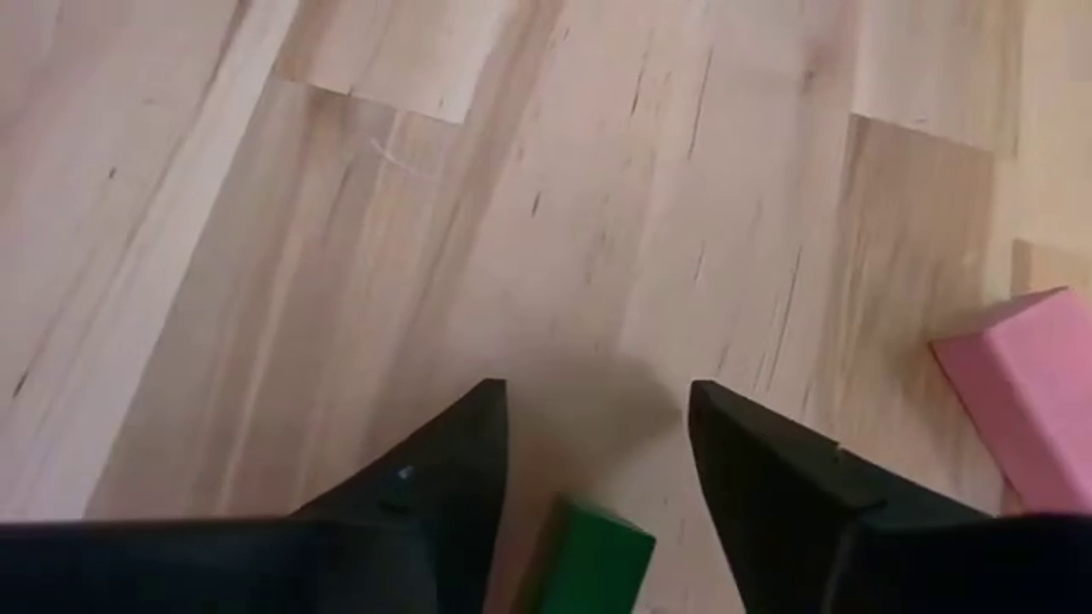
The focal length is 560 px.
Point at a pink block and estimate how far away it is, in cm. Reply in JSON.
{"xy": [1024, 401], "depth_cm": 9.8}
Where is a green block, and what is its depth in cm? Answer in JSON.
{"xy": [587, 555], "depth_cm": 9.2}
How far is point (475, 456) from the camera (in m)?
0.08
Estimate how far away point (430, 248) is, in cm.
10.3
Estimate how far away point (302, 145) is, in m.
0.10
